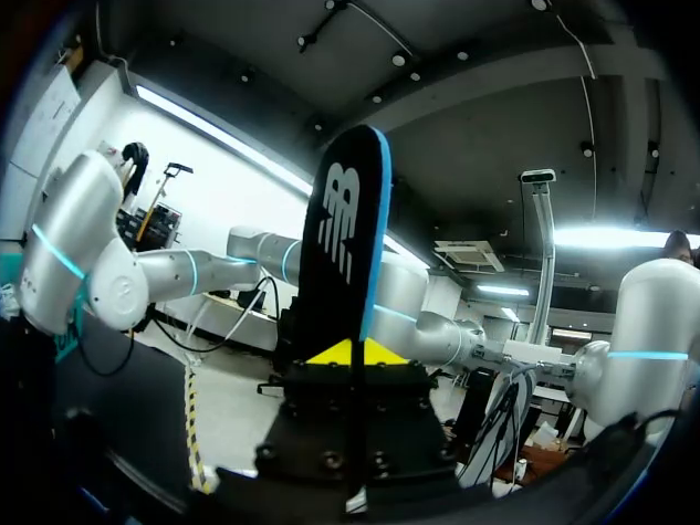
How much farther from the viewer is point (x=272, y=411) than point (x=363, y=294)?
[A] 2.69 m
[B] 1.67 m
[C] 1.03 m
[D] 0.64 m
-> B
Say how much deeper point (x=471, y=239) sits than point (x=190, y=239).
[A] 1.72 m
[B] 1.14 m
[C] 0.75 m
[D] 2.61 m
-> B
how much deeper in the frame is point (x=315, y=157) than point (x=197, y=423)
[A] 1.11 m
[B] 3.28 m
[C] 0.65 m
[D] 1.91 m
-> D
Point (x=363, y=294) to point (x=315, y=157), how far?
[A] 2.17 m
[B] 1.44 m
[C] 3.26 m
[D] 0.96 m
-> C
Compute the depth of point (x=411, y=132) in camera coordinates.
[A] 0.52 m
[B] 1.11 m
[C] 2.36 m
-> C
Roughly how far is point (x=411, y=132) from point (x=471, y=239) in the actual scene?
[A] 4.32 m
[B] 2.11 m
[C] 0.51 m
[D] 1.04 m
-> B
How far from point (x=197, y=423) is point (x=272, y=411)?
[A] 0.83 m
[B] 0.42 m
-> A
